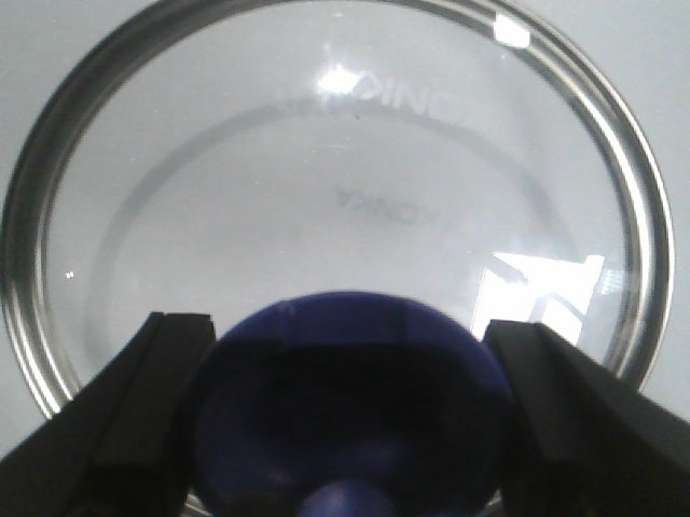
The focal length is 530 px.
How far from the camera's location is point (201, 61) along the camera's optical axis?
15.8 cm

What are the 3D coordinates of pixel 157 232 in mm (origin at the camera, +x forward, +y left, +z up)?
(171, 61, 1)

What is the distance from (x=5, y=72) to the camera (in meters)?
0.16

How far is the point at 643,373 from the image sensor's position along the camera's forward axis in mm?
165

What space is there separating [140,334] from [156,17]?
9.7cm

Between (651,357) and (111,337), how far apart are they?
0.17 m

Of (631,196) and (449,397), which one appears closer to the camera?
(449,397)

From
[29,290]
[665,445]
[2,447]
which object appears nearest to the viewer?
[665,445]

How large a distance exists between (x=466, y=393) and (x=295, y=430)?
0.093 feet

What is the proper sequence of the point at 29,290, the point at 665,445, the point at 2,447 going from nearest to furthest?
the point at 665,445
the point at 29,290
the point at 2,447

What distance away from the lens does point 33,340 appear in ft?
0.51

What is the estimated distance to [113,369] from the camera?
86 millimetres

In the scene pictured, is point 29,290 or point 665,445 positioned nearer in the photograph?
point 665,445

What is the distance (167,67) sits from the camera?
15.9 centimetres

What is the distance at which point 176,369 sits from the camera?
0.290 ft

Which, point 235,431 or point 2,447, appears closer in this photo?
point 235,431

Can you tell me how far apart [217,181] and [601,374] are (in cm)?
12.2

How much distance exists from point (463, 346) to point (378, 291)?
0.09m

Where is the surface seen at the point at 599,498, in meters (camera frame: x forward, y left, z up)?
(0.073, -0.035, -0.036)

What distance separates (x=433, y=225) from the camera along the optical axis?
0.17 meters

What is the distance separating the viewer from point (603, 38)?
0.523ft

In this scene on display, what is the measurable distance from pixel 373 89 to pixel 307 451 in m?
0.11

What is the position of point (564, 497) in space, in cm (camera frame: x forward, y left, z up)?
(7.5, -3.1, -3.7)
